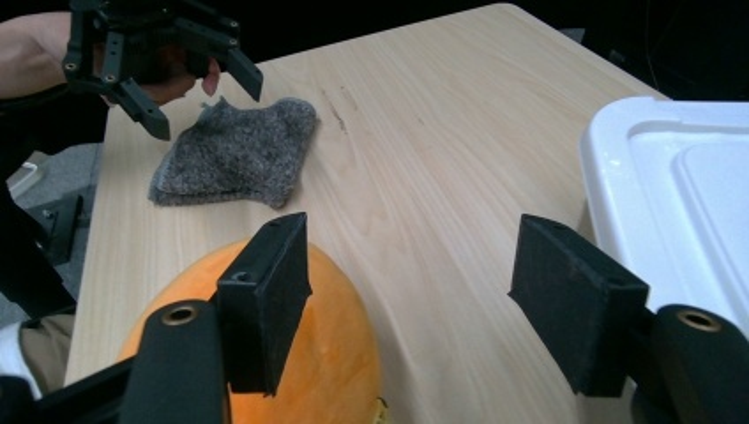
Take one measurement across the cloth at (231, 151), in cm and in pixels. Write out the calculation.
Physical size: about 12.8 cm
Edges: (171, 151), (305, 153)
Apparent size = sqrt((305 - 171)^2 + (153 - 151)^2) = 134 px
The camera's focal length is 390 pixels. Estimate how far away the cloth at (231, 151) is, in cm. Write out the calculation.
Depth = focal length * physical size / apparent size = 390 * 12.8 / 134 = 37.3 cm
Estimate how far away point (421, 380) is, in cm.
24.6
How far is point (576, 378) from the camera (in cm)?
7.6
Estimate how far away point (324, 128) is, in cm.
42.9
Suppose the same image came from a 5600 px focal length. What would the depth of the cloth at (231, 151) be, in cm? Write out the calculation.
Depth = focal length * physical size / apparent size = 5600 * 12.8 / 134 = 534.9 cm
